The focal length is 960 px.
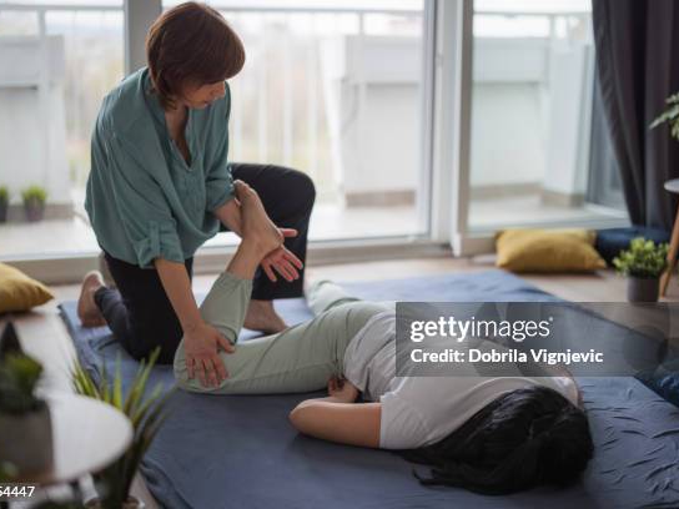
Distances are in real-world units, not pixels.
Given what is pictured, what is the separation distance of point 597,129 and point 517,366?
2273 mm

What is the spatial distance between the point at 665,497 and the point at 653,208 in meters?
2.19

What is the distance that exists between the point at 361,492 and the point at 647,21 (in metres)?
2.64

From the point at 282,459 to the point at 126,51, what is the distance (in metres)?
1.97

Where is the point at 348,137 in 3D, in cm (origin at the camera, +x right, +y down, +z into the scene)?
(5, -58, 475)

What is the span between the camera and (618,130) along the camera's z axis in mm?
3904

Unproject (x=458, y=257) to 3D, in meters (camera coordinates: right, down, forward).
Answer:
(0.50, 0.01, 4.01)

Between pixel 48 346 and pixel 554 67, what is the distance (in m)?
2.44

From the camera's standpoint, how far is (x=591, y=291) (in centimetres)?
350

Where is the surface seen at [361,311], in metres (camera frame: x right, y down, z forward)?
(0.05, 0.13, 2.24)

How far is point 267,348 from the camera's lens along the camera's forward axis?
2.30 m

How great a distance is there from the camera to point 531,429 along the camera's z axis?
1796 mm

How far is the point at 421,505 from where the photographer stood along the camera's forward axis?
1837 mm

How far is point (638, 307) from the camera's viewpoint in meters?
3.21

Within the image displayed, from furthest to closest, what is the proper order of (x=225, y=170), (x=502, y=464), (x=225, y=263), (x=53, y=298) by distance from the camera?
(x=225, y=263) > (x=53, y=298) > (x=225, y=170) > (x=502, y=464)

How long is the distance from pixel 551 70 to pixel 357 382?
2344 millimetres

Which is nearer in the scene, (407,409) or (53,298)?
(407,409)

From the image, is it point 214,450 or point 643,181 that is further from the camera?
point 643,181

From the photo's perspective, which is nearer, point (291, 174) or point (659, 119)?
point (291, 174)

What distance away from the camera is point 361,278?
3.66 m

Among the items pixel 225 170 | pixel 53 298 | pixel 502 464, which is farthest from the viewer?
pixel 53 298

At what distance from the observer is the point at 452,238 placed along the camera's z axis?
406 cm

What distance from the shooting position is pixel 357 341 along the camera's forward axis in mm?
2208
